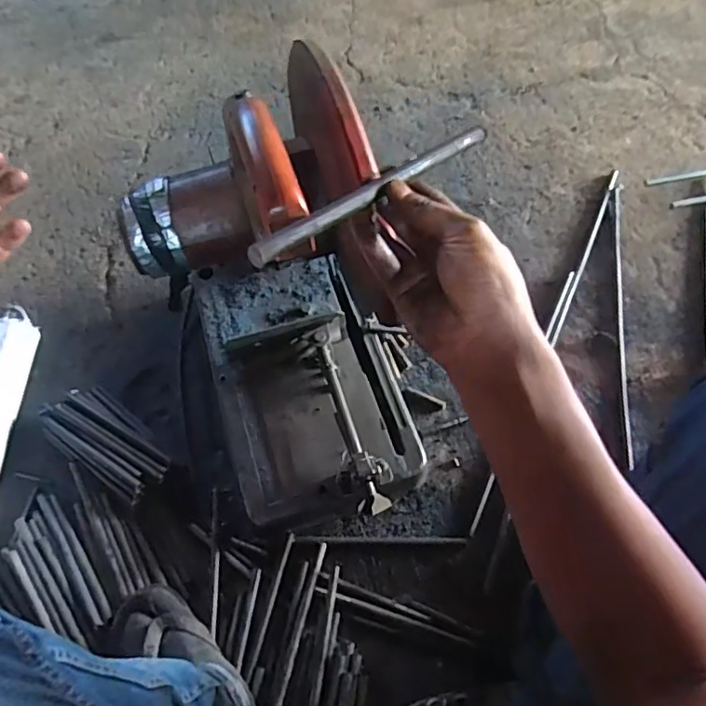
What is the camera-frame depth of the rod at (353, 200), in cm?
34.6
